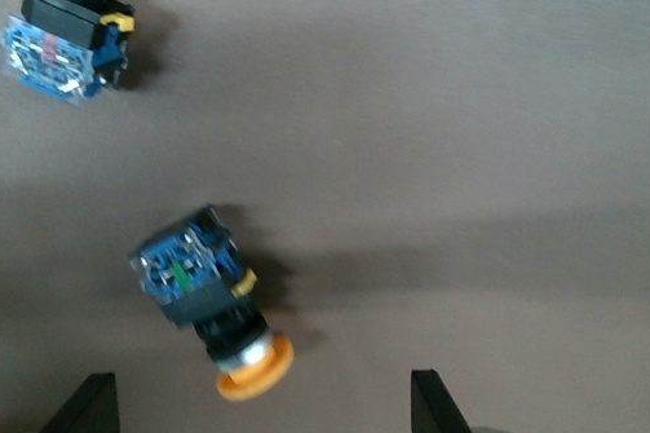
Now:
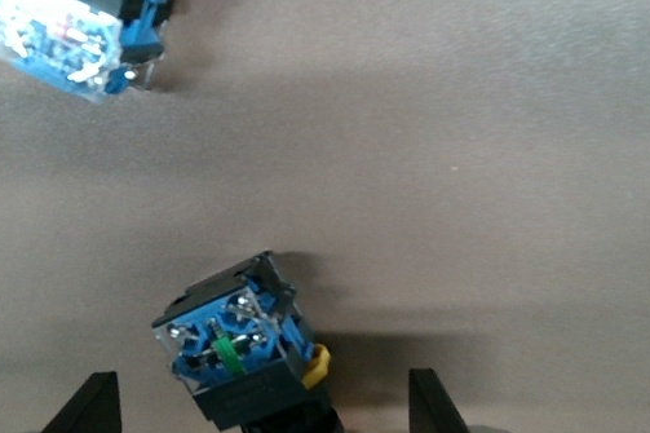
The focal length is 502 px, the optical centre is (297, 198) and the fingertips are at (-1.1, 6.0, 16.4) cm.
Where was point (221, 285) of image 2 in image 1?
[175, 228]
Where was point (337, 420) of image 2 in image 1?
[262, 319]
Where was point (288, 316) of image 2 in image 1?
[223, 249]
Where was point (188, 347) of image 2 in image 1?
[153, 272]
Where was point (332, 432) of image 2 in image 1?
[257, 327]
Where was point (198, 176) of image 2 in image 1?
[156, 151]
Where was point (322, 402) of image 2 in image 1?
[248, 308]
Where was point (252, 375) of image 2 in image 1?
[198, 290]
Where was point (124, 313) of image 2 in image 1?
[108, 250]
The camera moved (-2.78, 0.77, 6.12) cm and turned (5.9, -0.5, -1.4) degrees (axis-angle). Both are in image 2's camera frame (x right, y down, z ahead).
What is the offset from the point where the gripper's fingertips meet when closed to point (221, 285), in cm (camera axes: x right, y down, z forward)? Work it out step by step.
In image 1: (175, 228)
Lens distortion: small
With the camera's turn undone = (175, 228) rotated by (-5.9, 0.5, 1.4) degrees = (177, 277)
Shift in x = 177 - 221 = -44 px
Pixels from centre = 177 - 297 = -120 px
Depth = (focal length * move right - pixels from centre * move ahead) / shift = (502 * (-2.78) - (-120) * 6.12) / (-44) = (-1395.56 - (-734.4)) / (-44) = -661.16 / (-44) = 15.0 cm
Right of the camera = (x - centre x) * depth / focal length = (221 - 297) * 15.0 / 502 = -2.3 cm
Down from the camera = (y - centre y) * depth / focal length = (285 - 198) * 15.0 / 502 = 2.6 cm
Offset = (right, down, depth) - fingertips = (-2.3, 2.6, 15.0) - (-1.1, 6.0, 16.4) = (-1.2, -3.4, -1.4) cm
Between the fingers? no
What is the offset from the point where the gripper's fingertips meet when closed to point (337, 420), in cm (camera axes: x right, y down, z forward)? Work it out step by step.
In image 1: (262, 319)
Lens distortion: small
With the camera's turn undone = (262, 319) rotated by (-5.9, 0.5, 1.4) degrees = (262, 374)
Shift in x = 262 - 337 = -75 px
Pixels from centre = 262 - 297 = -35 px
Depth = (focal length * move right - pixels from centre * move ahead) / shift = (502 * (-2.78) - (-35) * 6.12) / (-75) = (-1395.56 - (-214.2)) / (-75) = -1181.36 / (-75) = 15.8 cm
Right of the camera = (x - centre x) * depth / focal length = (337 - 297) * 15.8 / 502 = 1.3 cm
Down from the camera = (y - centre y) * depth / focal length = (420 - 198) * 15.8 / 502 = 7.0 cm
Offset = (right, down, depth) - fingertips = (1.3, 7.0, 15.8) - (-1.1, 6.0, 16.4) = (2.4, 1.0, -0.6) cm
Between the fingers? maybe
